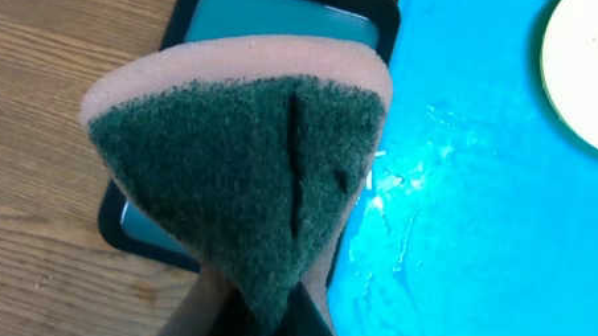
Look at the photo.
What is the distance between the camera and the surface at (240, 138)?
0.07m
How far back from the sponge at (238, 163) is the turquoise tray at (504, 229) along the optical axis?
0.32m
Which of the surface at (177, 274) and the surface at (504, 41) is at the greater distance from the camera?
the surface at (504, 41)
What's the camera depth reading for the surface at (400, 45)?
0.40m
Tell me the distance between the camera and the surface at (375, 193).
0.38m
